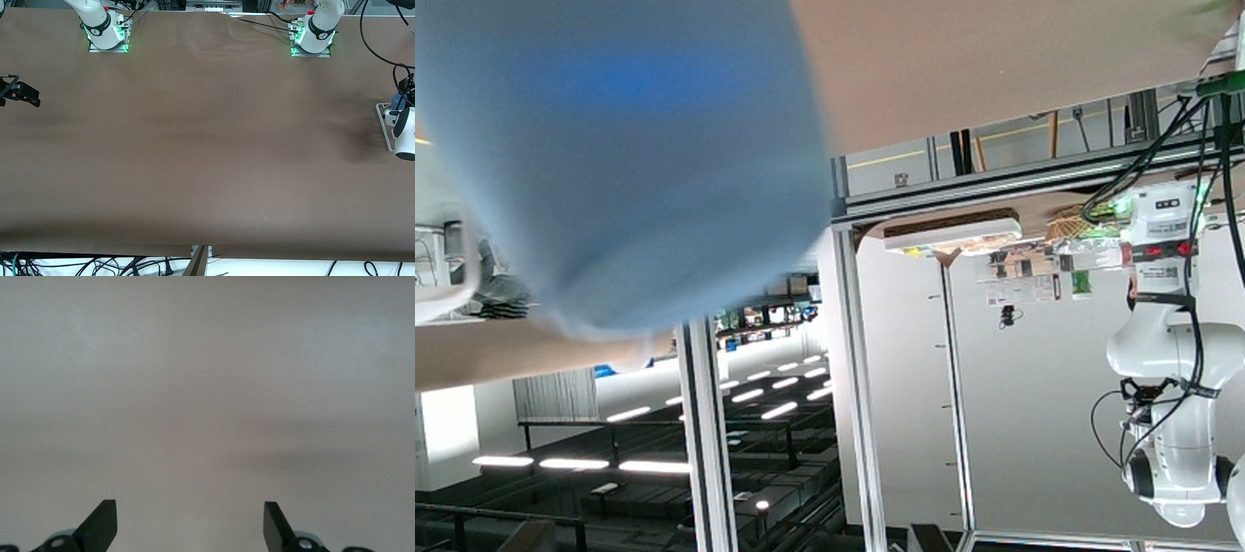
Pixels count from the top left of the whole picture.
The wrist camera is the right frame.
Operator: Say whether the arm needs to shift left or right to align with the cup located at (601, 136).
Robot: Left, as far as I can tell.
